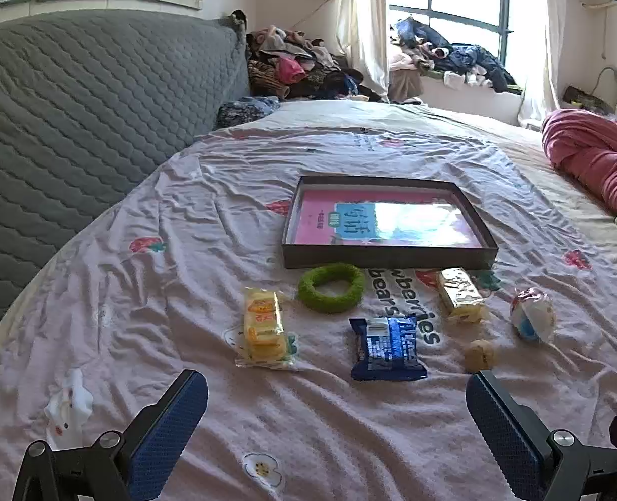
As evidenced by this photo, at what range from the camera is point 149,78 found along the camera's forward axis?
0.783 metres

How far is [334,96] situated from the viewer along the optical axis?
181.4cm

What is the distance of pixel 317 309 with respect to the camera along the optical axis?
0.337 m

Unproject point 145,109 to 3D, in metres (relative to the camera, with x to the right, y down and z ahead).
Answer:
(-0.504, -0.440, 0.783)

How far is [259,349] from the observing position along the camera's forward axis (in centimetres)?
27.6

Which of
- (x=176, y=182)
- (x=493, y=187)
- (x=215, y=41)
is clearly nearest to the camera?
(x=493, y=187)

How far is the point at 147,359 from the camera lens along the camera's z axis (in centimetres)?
28.5

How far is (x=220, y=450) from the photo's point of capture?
8.05 inches

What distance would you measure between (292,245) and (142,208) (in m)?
0.368

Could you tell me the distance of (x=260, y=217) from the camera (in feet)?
1.716

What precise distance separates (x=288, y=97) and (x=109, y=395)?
1866mm

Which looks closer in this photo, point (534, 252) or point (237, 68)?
point (534, 252)

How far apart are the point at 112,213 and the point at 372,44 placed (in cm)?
244.9

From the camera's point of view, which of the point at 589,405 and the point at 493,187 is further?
the point at 493,187

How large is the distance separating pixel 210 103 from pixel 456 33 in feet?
9.815

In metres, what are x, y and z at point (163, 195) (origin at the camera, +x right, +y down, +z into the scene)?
(-0.315, -0.123, 0.614)

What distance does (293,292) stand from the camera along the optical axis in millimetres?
366
